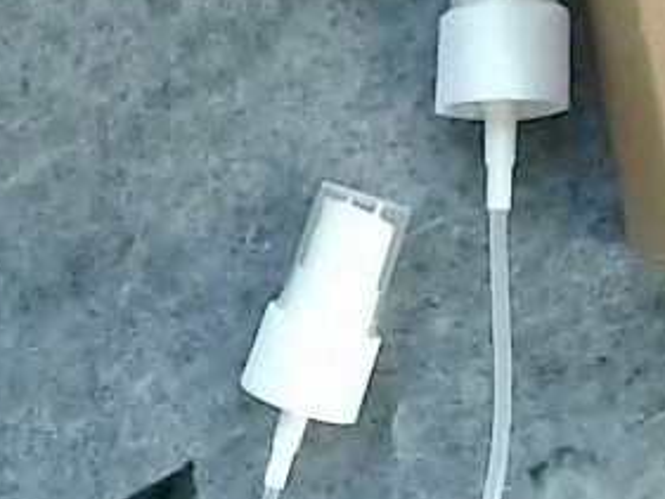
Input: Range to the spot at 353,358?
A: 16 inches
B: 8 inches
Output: B
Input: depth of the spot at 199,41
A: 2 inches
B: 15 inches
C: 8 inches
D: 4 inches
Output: C
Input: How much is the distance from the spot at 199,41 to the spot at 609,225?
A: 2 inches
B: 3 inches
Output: B
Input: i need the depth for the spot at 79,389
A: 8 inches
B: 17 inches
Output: A
